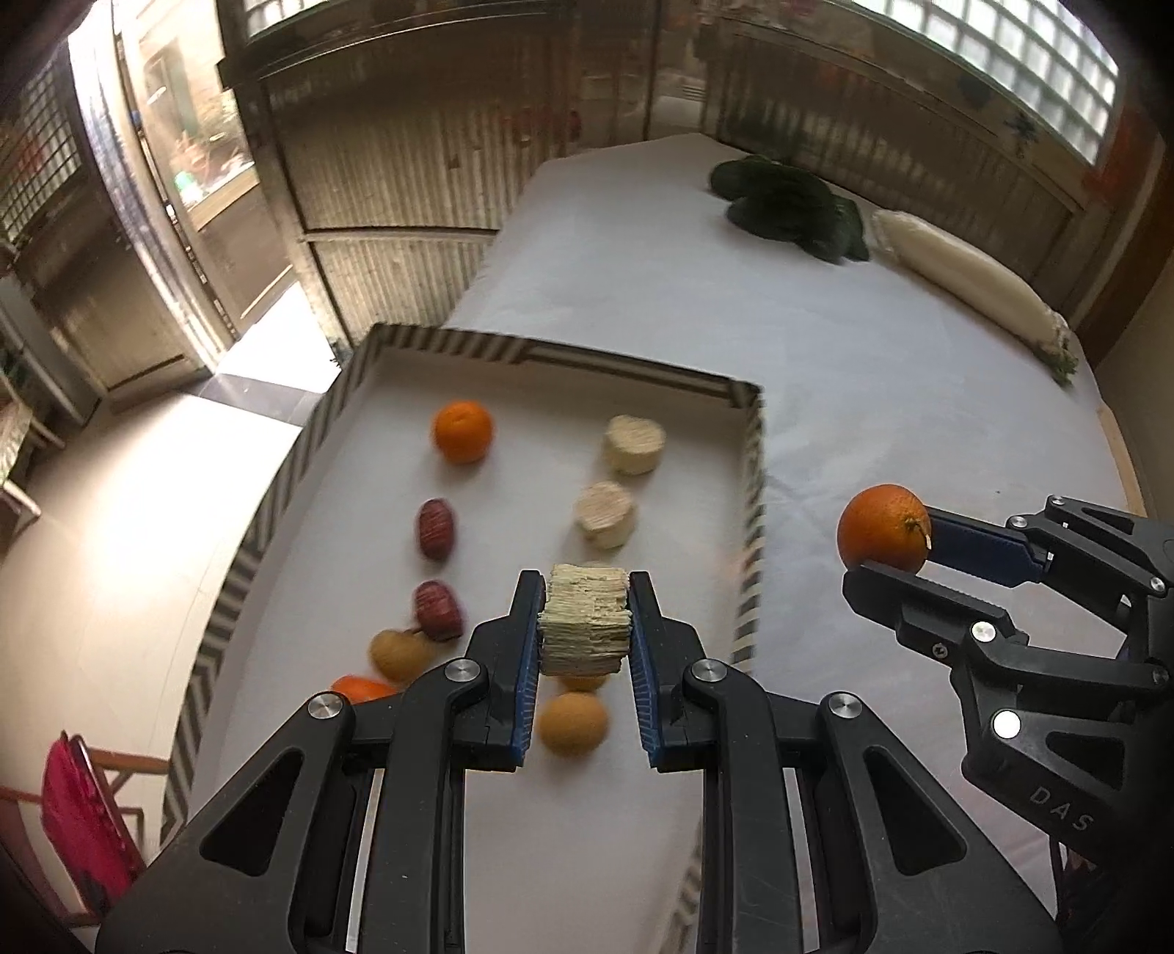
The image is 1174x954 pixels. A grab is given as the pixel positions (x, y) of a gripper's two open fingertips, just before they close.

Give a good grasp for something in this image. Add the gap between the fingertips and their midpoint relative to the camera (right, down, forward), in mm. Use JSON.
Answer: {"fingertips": [[553, 514], [655, 531]], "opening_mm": 48, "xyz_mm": [11, 20, 210]}

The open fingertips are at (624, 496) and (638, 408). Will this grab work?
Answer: No

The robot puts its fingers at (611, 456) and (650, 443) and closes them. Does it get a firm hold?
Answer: No

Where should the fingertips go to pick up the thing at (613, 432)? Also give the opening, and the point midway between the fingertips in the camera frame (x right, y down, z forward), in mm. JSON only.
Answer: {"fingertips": [[583, 441], [679, 463]], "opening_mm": 50, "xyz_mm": [26, -14, 231]}

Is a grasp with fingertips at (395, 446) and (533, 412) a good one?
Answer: Yes

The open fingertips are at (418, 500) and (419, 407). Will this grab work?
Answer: No

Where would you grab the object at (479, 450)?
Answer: [[418, 459], [514, 427]]

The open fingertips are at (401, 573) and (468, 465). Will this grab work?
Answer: No

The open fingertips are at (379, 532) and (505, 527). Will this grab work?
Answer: Yes

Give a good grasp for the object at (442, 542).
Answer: [[400, 536], [481, 531]]

